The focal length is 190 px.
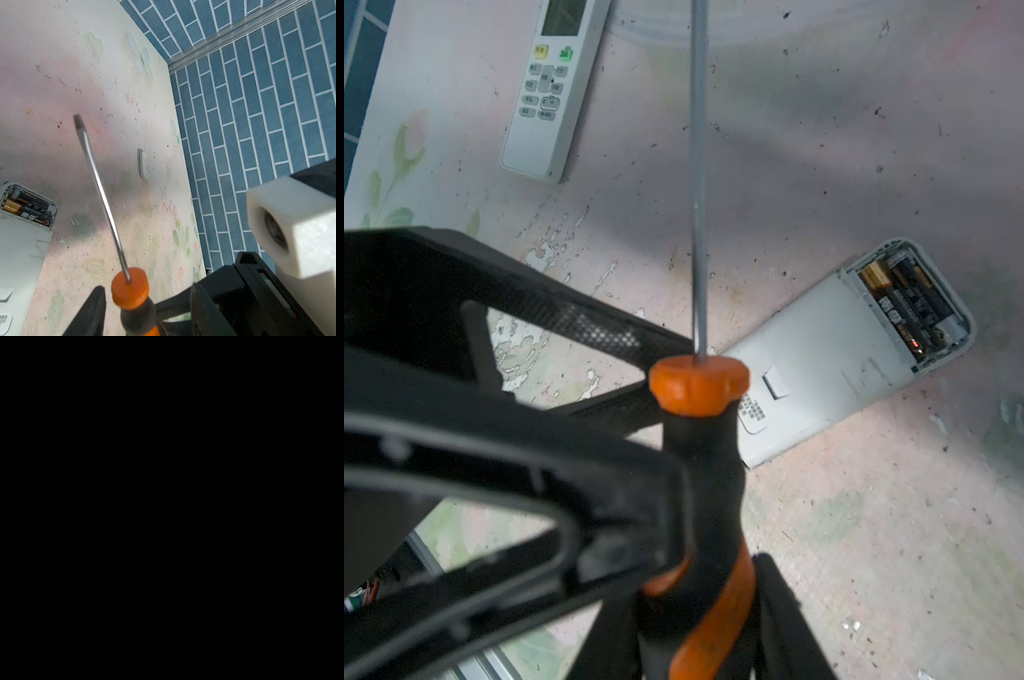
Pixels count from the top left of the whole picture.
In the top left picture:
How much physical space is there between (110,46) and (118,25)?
0.085 m

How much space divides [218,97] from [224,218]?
1.288 ft

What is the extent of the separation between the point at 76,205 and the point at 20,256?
82 mm

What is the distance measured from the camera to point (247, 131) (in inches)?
25.87

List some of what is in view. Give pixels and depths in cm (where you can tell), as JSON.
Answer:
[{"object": "remote control", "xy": [0, 255], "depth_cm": 12.4}, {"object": "screwdriver", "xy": [106, 208]}]

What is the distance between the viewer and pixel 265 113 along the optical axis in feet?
2.092

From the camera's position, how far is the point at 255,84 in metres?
0.650

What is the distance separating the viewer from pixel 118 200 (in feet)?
0.954

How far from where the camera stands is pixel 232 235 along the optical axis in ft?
2.203

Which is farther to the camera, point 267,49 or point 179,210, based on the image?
point 267,49

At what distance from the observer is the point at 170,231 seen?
1.440ft

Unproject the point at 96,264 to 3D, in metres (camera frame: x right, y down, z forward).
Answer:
(-0.091, 0.115, 0.223)

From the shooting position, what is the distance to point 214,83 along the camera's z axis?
698mm

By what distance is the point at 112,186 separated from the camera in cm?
28.2

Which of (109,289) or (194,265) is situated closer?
(109,289)

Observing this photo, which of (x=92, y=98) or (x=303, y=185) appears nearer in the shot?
(x=303, y=185)

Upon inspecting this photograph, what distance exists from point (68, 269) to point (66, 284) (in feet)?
0.046

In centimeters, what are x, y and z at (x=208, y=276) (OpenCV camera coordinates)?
(2.7, 7.0, 12.8)
